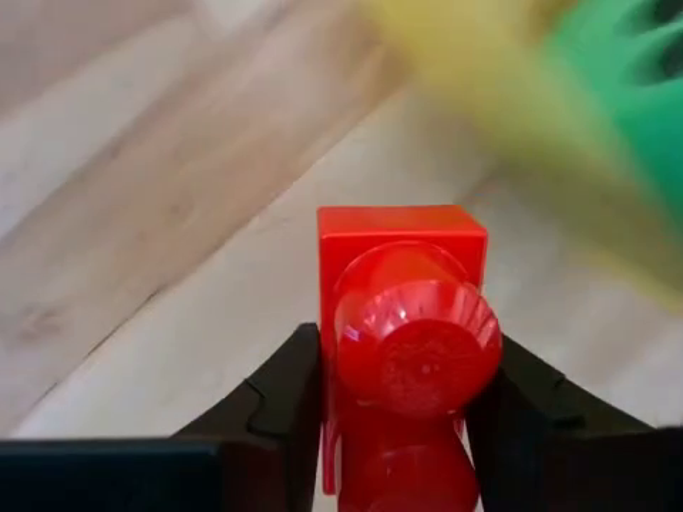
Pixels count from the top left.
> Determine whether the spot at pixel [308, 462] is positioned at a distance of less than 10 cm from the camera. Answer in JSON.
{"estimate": true}
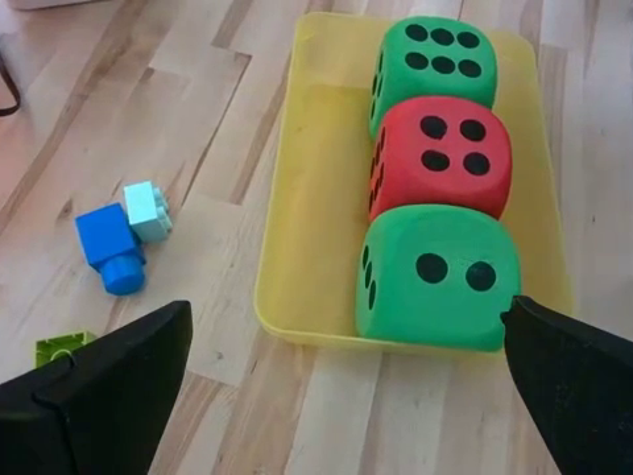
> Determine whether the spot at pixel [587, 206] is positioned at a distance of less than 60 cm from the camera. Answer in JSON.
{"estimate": true}
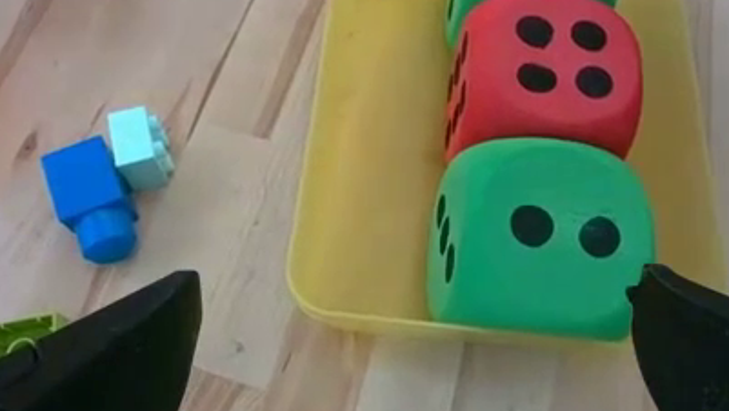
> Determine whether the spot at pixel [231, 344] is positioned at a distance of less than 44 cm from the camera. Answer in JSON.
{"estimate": true}
